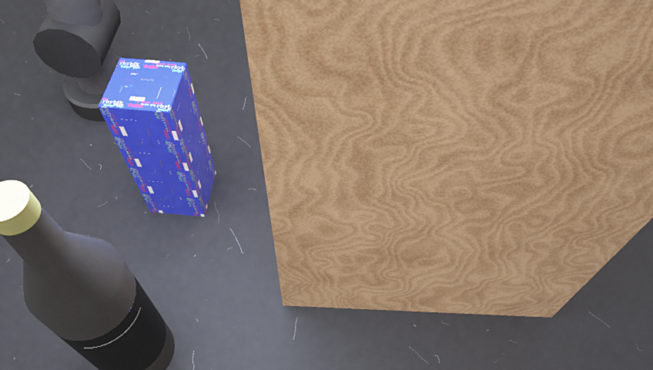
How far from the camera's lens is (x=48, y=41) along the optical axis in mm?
647

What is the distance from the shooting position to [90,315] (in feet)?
1.326

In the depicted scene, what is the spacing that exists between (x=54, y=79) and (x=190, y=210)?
340 mm

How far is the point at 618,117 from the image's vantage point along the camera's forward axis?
1.079ft

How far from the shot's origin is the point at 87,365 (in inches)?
22.31

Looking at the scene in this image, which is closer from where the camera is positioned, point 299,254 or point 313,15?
point 313,15

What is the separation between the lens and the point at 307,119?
342 mm

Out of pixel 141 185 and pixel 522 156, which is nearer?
pixel 522 156

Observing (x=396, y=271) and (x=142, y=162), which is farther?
(x=142, y=162)

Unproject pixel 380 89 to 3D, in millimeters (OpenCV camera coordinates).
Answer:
(32, -57, 317)

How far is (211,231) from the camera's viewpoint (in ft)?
2.165

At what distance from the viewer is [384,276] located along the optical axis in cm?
53.2

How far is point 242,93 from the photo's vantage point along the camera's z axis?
2.598ft

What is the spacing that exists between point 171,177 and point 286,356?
0.236 m

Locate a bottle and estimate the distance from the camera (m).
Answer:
(83,289), 0.393 m

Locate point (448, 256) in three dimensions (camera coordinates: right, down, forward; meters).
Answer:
(0.112, 0.066, 0.491)

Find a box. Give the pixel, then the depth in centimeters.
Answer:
(160, 134), 54.0 centimeters

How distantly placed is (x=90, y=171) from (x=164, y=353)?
290 mm

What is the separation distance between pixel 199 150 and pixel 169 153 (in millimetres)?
61
